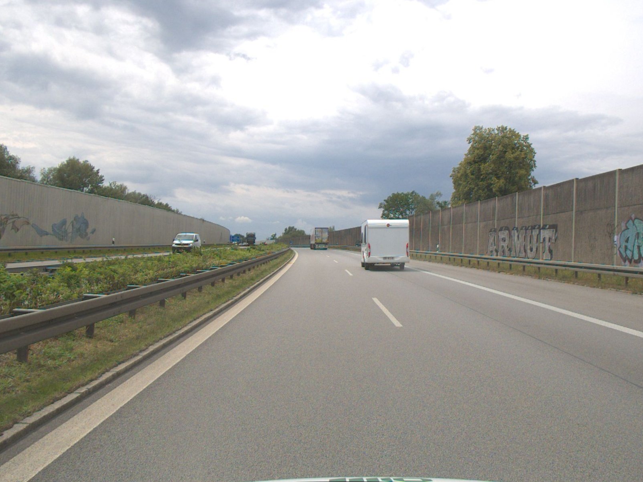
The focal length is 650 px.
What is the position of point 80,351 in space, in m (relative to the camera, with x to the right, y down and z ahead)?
(-2.92, 1.28, 8.00)

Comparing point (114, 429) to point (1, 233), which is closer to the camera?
point (114, 429)

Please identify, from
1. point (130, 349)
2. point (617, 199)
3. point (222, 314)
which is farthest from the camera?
point (617, 199)

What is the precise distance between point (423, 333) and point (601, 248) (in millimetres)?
18823

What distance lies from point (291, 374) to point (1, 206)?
35.4m

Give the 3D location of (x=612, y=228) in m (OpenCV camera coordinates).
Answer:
(11.74, -0.48, 25.76)

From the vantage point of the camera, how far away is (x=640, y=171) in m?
23.7

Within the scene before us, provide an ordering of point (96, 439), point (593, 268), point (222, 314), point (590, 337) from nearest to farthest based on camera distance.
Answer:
point (96, 439), point (590, 337), point (222, 314), point (593, 268)

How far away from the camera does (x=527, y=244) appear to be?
116 ft

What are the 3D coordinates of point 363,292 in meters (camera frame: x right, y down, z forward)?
(1.26, 1.48, 19.60)

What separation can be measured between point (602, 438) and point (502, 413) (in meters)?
0.91

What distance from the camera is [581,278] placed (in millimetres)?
23761

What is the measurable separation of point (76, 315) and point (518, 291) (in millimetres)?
14859

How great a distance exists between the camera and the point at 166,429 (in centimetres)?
542

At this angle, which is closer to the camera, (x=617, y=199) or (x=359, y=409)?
(x=359, y=409)

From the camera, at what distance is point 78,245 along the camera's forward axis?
49.6 meters

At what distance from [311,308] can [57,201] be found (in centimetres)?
3576

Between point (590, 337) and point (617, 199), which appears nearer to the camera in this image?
point (590, 337)

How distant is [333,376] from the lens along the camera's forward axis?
7.54 meters

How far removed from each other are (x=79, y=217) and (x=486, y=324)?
142 ft

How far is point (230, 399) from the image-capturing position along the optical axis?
6376 millimetres

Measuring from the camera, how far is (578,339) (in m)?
10.00

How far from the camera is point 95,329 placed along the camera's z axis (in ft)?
29.7
